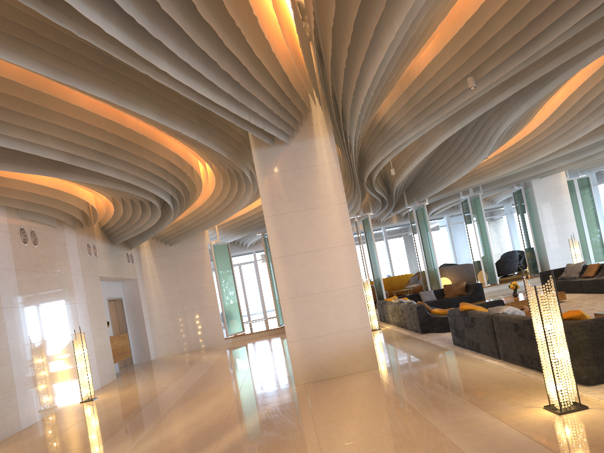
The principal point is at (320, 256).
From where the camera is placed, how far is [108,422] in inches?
295

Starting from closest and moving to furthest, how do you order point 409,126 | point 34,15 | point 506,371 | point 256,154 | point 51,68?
point 34,15 → point 51,68 → point 506,371 → point 256,154 → point 409,126

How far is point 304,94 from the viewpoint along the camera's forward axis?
7459 mm

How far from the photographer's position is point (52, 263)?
10.5 metres

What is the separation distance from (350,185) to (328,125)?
701 centimetres

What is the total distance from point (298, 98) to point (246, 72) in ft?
5.09

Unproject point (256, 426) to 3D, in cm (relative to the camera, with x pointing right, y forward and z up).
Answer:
(-69, 568, -184)

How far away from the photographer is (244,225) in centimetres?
1744

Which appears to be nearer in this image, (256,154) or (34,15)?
(34,15)

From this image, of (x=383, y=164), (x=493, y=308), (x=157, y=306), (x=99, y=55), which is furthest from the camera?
(x=157, y=306)

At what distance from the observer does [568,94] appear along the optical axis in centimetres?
965

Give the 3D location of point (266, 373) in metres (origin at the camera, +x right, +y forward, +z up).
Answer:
(-0.95, 9.25, -2.07)

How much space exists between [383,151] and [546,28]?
431 centimetres

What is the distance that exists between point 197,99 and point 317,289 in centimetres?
329

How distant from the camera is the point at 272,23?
590 cm

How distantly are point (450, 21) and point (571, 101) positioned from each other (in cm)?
519

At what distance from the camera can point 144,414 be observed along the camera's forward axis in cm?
760

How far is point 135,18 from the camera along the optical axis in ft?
12.9

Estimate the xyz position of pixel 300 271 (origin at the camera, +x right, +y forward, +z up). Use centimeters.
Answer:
(-29, 770, -22)

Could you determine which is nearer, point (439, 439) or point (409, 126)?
point (439, 439)

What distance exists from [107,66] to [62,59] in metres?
0.49

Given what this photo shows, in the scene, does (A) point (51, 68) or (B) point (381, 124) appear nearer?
(A) point (51, 68)

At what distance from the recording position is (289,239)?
7717mm
